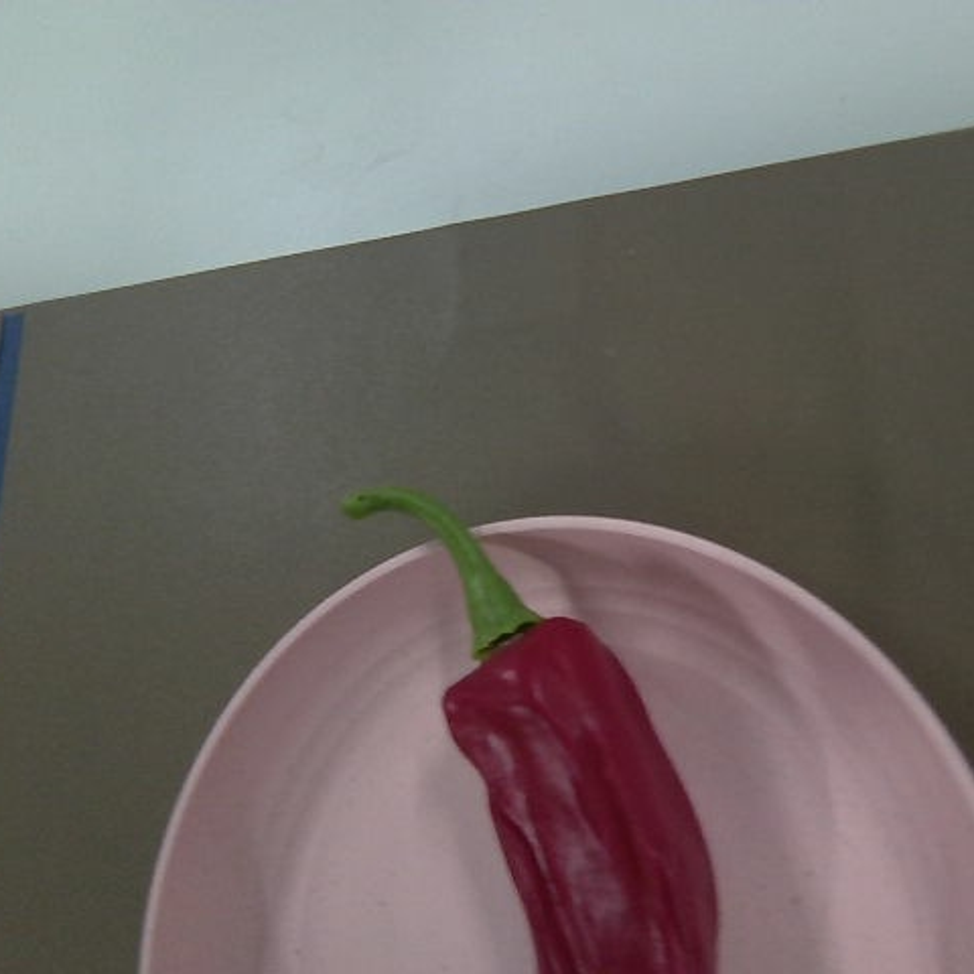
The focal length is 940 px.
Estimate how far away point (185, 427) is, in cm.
29.4
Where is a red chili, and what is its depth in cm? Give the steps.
Pixel: (591, 810)
Edges: (471, 761), (636, 691)
Size in the image = √((636 - 471)² + (761 - 691)²) = 179 px
Physical size ≈ 3.5 cm
Depth = focal length × physical size / size in the image = 940 × 3.5 / 179 = 18.4 cm
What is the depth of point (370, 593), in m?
0.232
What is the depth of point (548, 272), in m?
0.262
